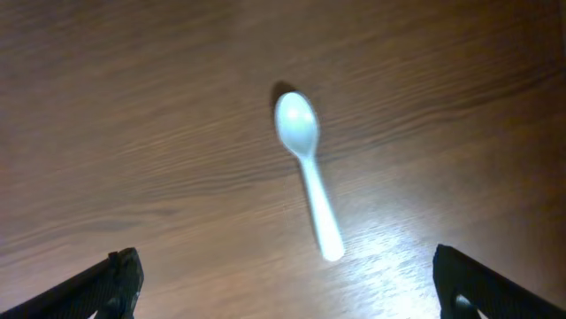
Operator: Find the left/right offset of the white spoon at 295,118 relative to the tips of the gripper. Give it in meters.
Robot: right: 0.012 meters
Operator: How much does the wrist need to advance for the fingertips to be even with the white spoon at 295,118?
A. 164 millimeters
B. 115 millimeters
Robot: A
